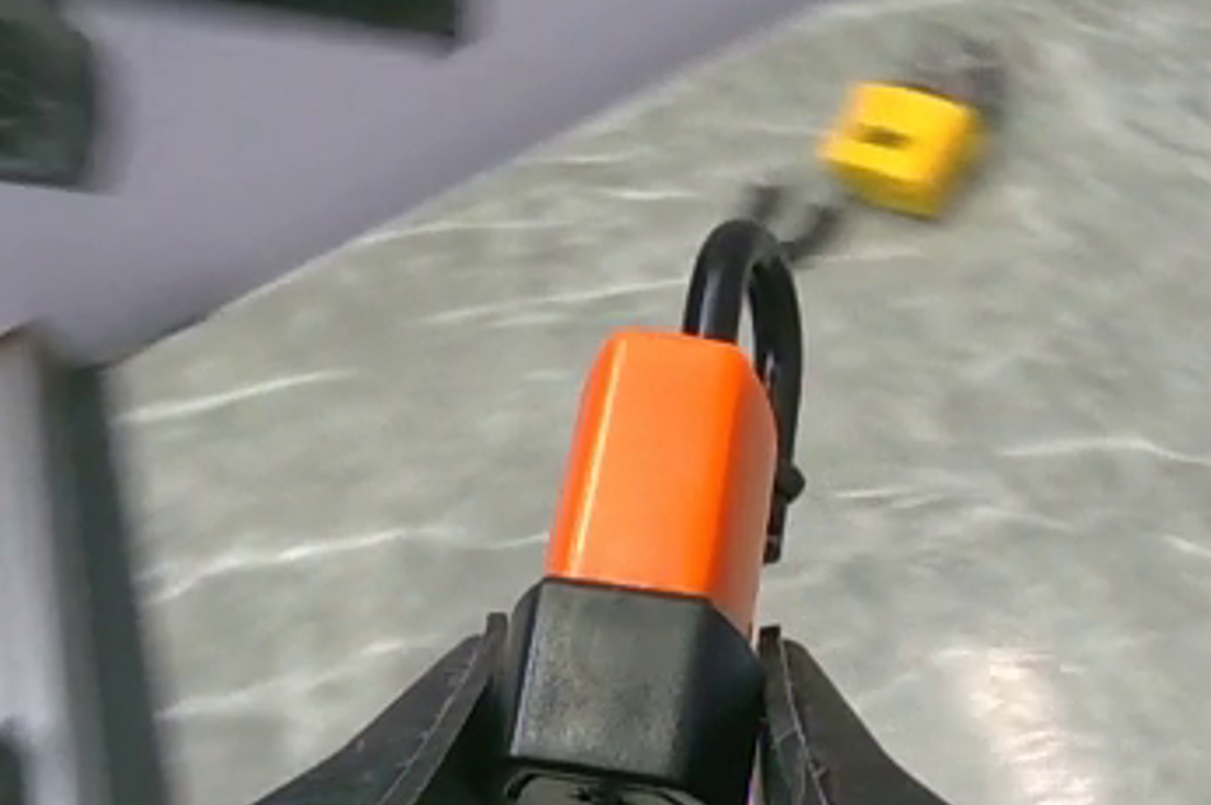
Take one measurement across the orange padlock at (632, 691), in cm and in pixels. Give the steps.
Actual span ~ 2.2 cm
Endpoints: (502, 675), (759, 707)
Span in the image = sqrt((759 - 502)**2 + (707 - 675)**2) = 259 px
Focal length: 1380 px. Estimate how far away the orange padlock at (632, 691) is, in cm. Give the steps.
Depth = focal length * actual span / span in the image = 1380 * 2.2 / 259 = 11.7 cm
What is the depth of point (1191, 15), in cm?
51.3
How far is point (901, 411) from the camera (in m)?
0.47
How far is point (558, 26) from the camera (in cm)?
57.5
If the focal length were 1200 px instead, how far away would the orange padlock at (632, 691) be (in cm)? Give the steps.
Depth = focal length * actual span / span in the image = 1200 * 2.2 / 259 = 10.2 cm
